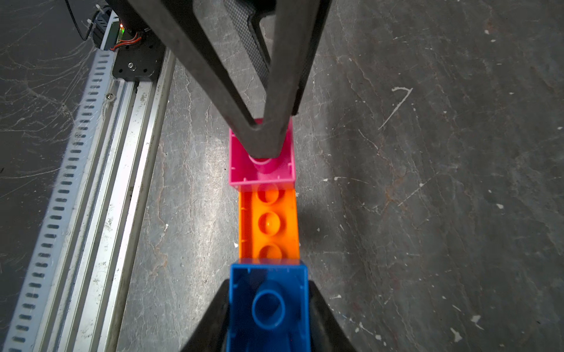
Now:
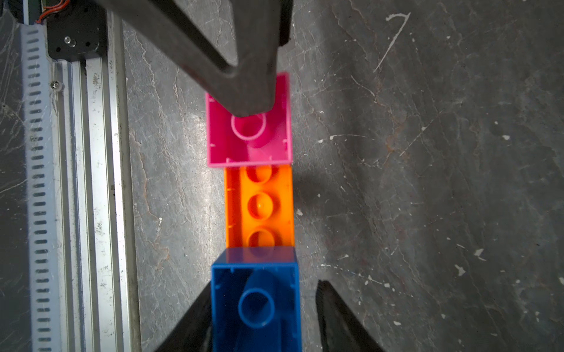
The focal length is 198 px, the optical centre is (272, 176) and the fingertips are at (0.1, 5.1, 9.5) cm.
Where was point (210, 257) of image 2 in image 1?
[204, 272]
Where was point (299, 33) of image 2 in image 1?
[317, 89]
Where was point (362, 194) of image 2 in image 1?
[360, 236]
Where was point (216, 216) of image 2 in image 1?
[218, 232]
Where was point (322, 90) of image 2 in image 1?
[332, 137]
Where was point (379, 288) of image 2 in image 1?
[369, 339]
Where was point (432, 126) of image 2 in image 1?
[429, 184]
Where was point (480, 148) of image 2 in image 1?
[475, 212]
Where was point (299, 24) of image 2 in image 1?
[318, 82]
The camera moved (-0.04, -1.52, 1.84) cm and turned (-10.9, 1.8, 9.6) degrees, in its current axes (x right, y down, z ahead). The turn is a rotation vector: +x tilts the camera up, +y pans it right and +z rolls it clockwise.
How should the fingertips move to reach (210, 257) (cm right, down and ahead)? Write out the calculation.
In image 1: (204, 272)
Lens distortion: small
Without the rotation = (204, 272) rotated by (10.9, -1.8, -9.6) degrees = (215, 239)
Shift in y = 239 − 257 = -18 px
Pixels from centre = 239 − 176 = 63 px
Depth = (focal length × move down − pixels from centre × move ahead) ÷ shift = (198 × (-1.52) − 63 × 1.84) ÷ (-18) = (-300.96 − 115.92) ÷ (-18) = -416.88 ÷ (-18) = 23.2 cm
Right of the camera ≈ -7.3 cm
Down from the camera ≈ 8.9 cm
Offset = (right, down, depth) − fingertips = (-7.3, 8.9, 23.2) − (0.1, 5.1, 9.5) = (-7.4, 3.8, 13.7) cm
Would closing now pinch that exact spot? no
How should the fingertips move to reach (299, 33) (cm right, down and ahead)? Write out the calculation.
In image 1: (317, 89)
Lens distortion: small
Without the rotation = (317, 89) rotated by (10.9, -1.8, -9.6) degrees = (295, 33)
Shift in x = 295 − 299 = -4 px, too small to triangulate
Estimated depth ≈ 22.3 cm
Right of the camera ≈ 3.0 cm
Down from the camera ≈ -15.0 cm
Offset = (right, down, depth) − fingertips = (3.0, -15.0, 22.3) − (0.1, 5.1, 9.5) = (2.9, -20.1, 12.8) cm
Would closing now pinch that exact spot? no
